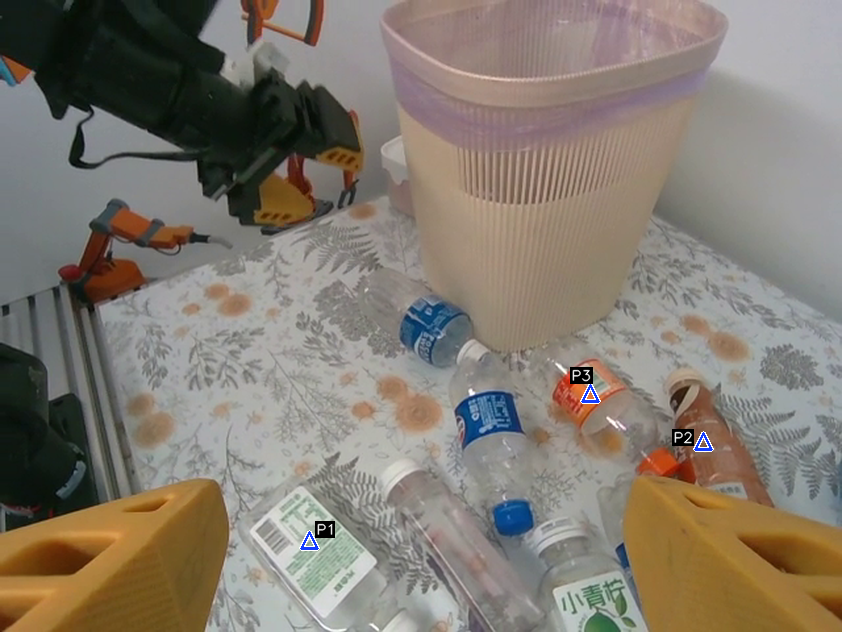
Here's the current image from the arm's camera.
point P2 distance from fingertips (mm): 404
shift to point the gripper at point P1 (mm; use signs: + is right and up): (-86, -256)
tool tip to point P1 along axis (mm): 208
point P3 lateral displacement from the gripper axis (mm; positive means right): +146
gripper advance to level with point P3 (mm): 307
